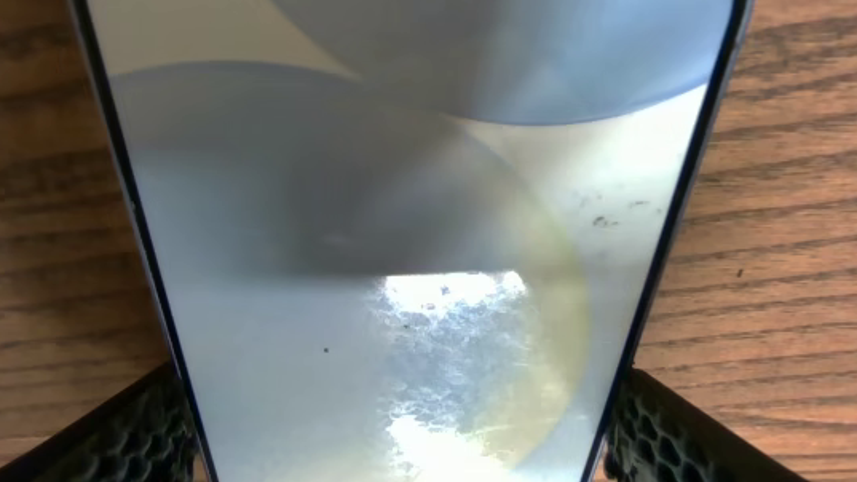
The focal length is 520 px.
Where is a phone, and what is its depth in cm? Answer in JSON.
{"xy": [407, 96], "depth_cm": 6.2}
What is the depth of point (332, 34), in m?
0.06
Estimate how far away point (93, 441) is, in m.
0.07
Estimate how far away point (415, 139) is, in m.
0.06
